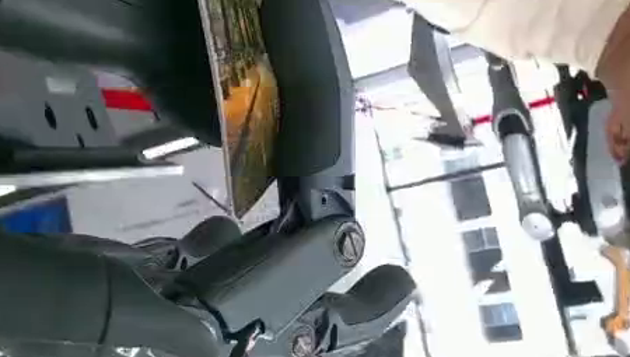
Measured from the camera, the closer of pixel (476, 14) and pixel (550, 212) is pixel (476, 14).
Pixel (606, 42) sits 64.4 cm from the camera.
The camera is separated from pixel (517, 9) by 62.8 cm.
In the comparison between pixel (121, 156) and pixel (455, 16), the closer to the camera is pixel (455, 16).
